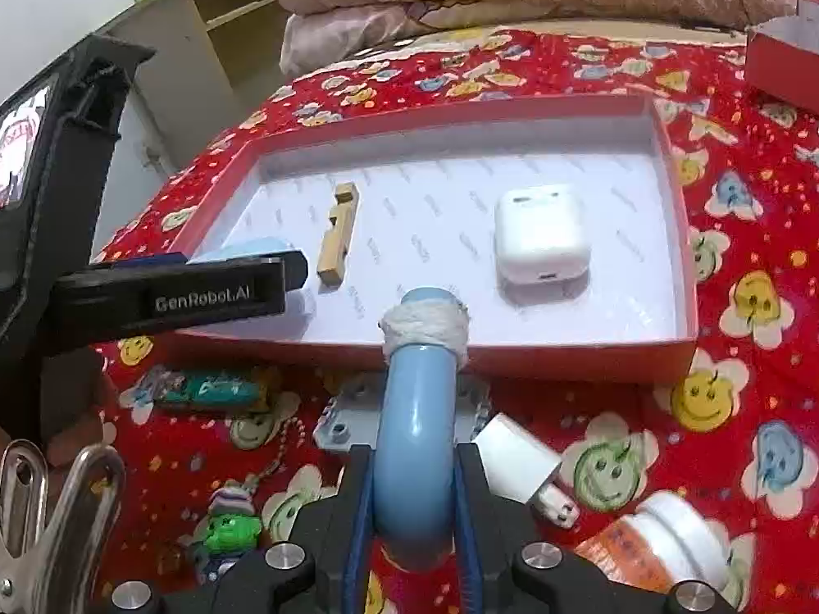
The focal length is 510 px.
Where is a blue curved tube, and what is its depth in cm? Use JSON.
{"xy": [414, 443], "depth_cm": 11.1}
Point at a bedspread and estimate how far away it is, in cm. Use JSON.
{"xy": [810, 232], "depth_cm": 20.1}
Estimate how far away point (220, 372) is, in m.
0.243
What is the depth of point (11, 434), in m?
0.132
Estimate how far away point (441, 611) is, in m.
0.159
